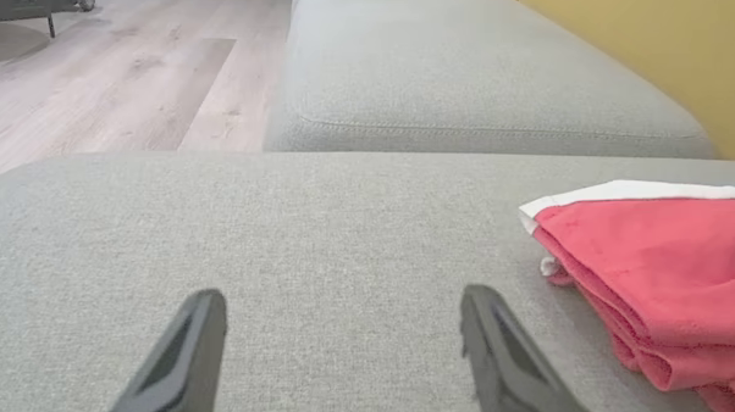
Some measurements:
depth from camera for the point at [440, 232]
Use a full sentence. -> The distance between the lens and the point at [440, 232] is 38.9 cm.
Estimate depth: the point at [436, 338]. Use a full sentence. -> Along the camera's viewing axis, the point at [436, 338] is 30.2 cm out.
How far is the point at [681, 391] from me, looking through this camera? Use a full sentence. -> As far as I can tell, the point at [681, 391] is 28.2 cm from the camera.
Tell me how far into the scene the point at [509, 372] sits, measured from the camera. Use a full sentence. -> Relative to the camera, the point at [509, 372] sits at a depth of 8.3 cm.
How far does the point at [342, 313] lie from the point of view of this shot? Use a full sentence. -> From where the picture was taken, the point at [342, 313] is about 31.4 cm away.
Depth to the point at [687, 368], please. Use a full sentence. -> The range from the camera to the point at [687, 368] is 25.1 cm.
